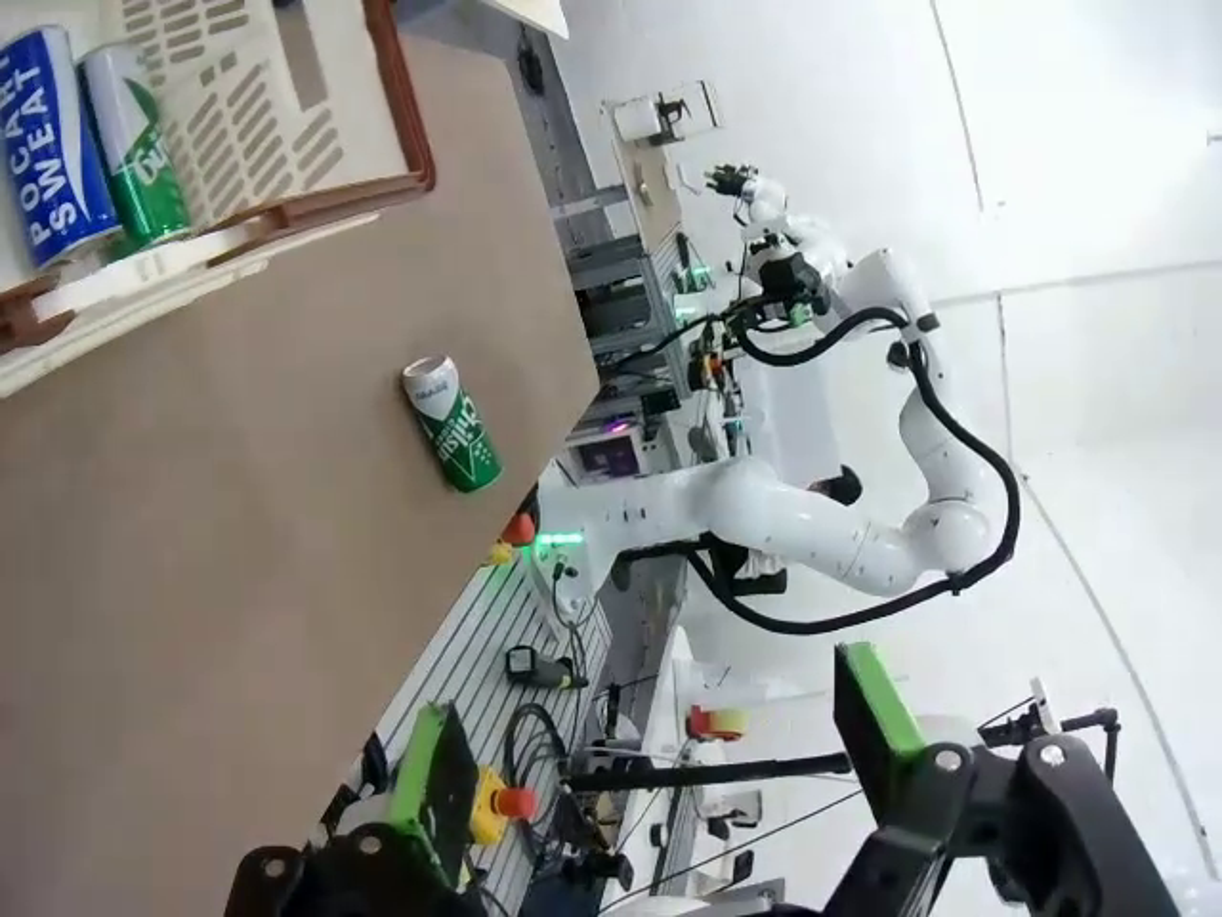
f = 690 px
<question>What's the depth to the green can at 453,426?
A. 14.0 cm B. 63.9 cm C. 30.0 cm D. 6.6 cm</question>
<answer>B</answer>
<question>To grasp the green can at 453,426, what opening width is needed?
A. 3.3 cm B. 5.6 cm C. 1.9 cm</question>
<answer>B</answer>
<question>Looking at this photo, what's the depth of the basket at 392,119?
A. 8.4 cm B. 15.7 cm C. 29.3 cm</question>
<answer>C</answer>
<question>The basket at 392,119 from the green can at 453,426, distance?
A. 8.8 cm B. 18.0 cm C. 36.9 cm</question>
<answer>C</answer>
